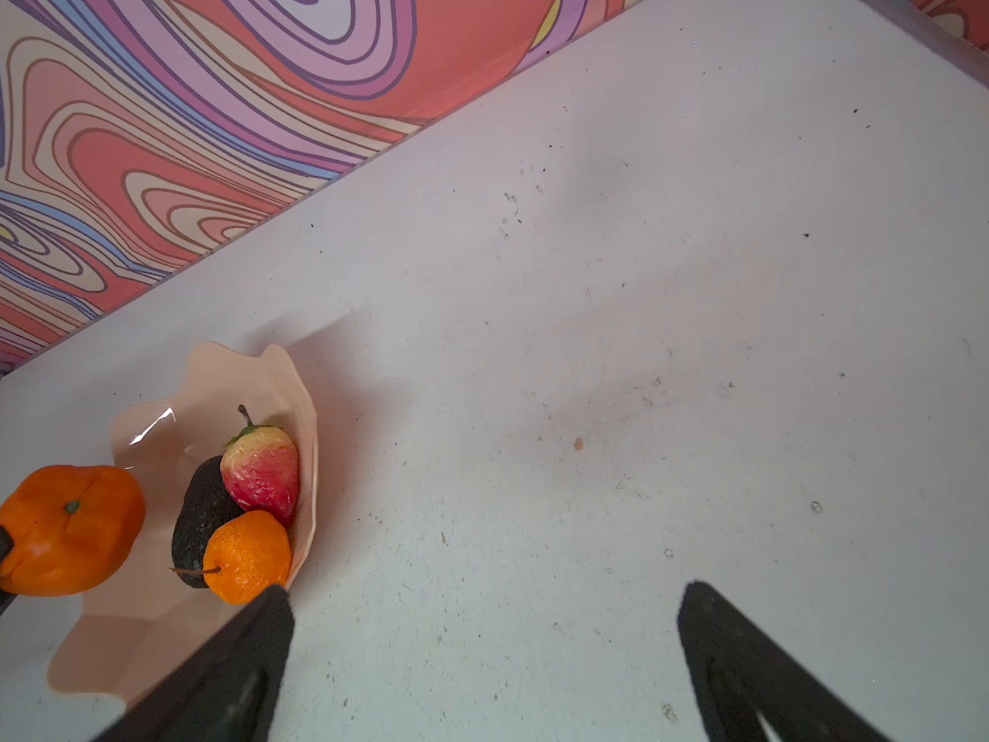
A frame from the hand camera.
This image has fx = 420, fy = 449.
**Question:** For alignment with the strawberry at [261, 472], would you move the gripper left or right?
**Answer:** Left.

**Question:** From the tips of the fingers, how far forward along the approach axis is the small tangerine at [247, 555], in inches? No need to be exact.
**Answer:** 5 in.

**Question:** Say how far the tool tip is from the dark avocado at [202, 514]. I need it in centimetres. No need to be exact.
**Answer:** 30 cm.

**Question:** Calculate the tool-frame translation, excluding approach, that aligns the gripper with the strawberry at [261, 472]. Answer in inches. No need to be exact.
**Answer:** Left 6 in, down 4 in.

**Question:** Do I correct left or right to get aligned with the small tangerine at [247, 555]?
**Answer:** Left.

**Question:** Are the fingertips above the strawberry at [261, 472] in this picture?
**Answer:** No.

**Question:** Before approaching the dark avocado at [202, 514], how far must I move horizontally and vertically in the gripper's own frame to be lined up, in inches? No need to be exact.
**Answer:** Left 8 in, down 6 in.

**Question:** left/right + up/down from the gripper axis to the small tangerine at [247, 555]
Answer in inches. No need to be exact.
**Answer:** Left 6 in, down 5 in.

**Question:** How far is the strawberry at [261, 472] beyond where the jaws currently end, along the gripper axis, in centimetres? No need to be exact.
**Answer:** 18 cm.

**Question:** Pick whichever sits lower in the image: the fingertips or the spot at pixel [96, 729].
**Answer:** The spot at pixel [96, 729].

